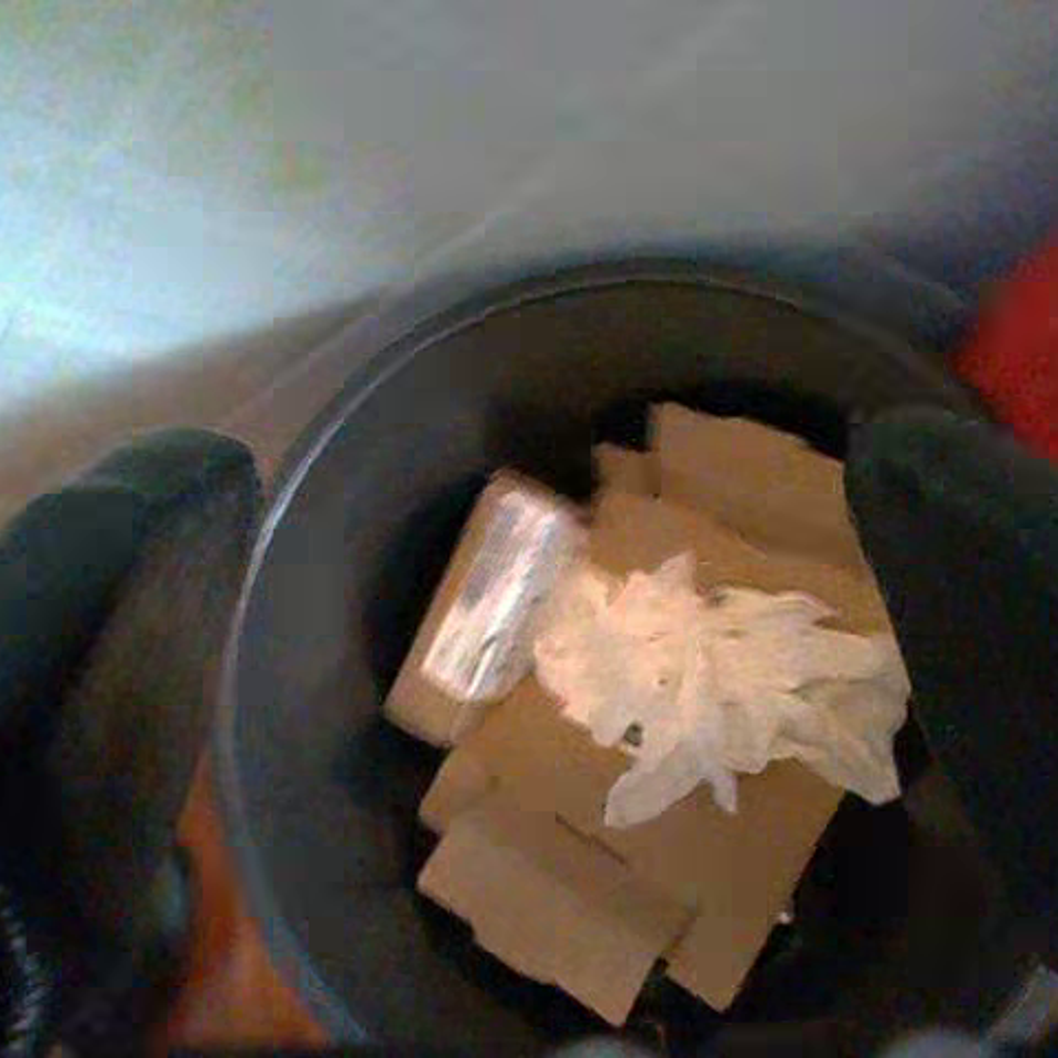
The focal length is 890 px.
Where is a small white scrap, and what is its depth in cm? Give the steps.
Location: (715, 688)
Opposite edges: (715, 598), (734, 810)
Apparent size = sqrt((734 - 715)**2 + (810 - 598)**2) = 213 px
Real size ~ 8.7 cm
Depth = focal length * real size / apparent size = 890 * 8.7 / 213 = 36.4 cm
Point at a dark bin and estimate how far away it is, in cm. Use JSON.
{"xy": [382, 463], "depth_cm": 33.5}
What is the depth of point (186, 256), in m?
0.33
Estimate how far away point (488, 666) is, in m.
0.39
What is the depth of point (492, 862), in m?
0.35
